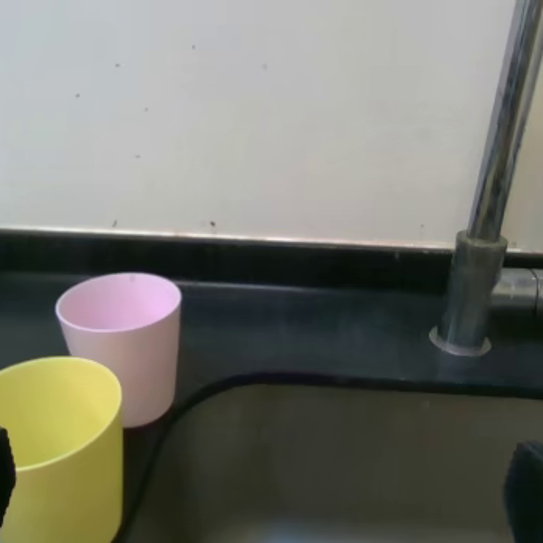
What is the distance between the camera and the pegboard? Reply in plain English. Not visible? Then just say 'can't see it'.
can't see it

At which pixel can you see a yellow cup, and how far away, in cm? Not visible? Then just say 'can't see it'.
(36,447), 25.9 cm

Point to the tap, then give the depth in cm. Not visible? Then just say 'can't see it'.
(498,172), 35.3 cm

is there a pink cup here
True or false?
True.

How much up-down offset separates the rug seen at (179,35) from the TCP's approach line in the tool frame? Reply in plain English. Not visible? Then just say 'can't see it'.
can't see it

